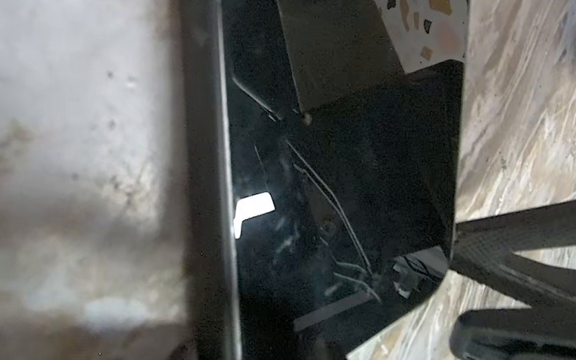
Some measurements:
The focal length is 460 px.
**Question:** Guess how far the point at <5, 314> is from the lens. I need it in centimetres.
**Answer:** 7.1 centimetres

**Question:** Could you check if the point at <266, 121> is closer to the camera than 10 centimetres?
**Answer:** yes

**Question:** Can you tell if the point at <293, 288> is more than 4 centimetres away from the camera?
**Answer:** yes

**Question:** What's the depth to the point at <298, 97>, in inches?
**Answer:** 3.4 inches

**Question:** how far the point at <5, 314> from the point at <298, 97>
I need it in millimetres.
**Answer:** 58 millimetres

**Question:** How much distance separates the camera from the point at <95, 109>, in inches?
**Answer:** 2.7 inches

